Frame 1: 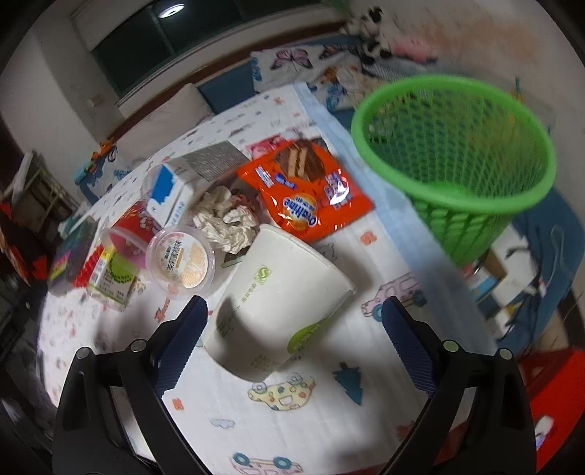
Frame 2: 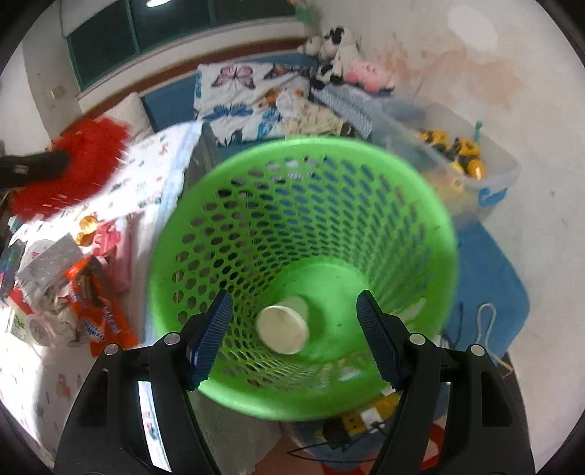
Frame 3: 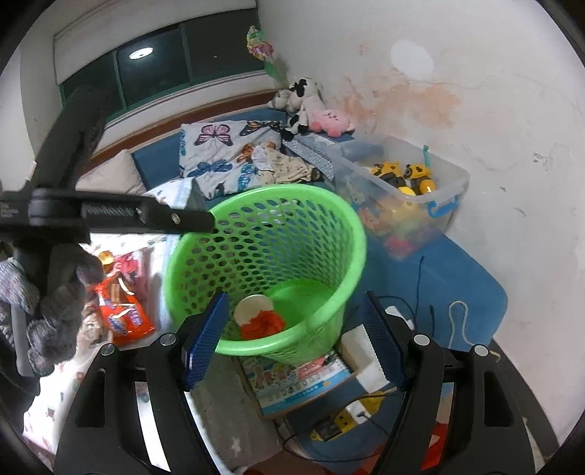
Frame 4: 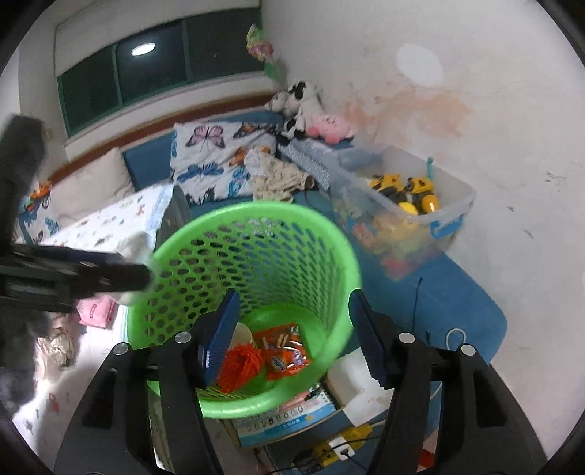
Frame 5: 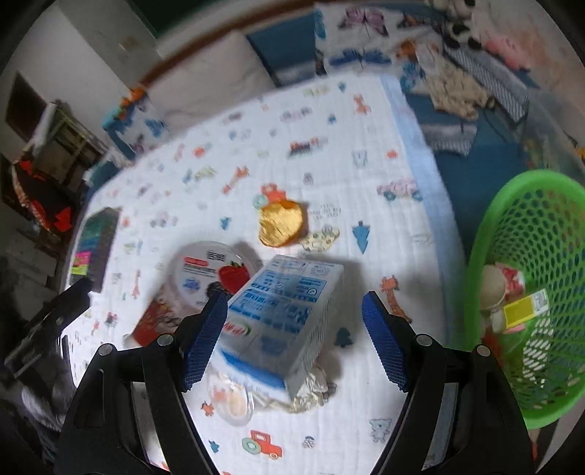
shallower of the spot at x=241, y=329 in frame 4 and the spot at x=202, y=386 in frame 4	the spot at x=202, y=386 in frame 4
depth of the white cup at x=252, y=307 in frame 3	39.4 cm
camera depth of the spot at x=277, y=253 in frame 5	23.6 cm
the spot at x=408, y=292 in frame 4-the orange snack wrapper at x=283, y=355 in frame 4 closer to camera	the orange snack wrapper at x=283, y=355 in frame 4
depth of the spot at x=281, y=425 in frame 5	15.8 cm
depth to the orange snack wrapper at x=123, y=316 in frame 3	21.5 cm
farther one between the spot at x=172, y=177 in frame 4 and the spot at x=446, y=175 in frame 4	the spot at x=172, y=177 in frame 4
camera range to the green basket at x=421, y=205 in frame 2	17.1 cm
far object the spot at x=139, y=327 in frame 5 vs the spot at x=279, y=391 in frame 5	the spot at x=139, y=327 in frame 5
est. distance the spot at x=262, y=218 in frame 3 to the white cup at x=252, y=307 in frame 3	16.4 cm
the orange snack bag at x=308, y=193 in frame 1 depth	18.8 cm
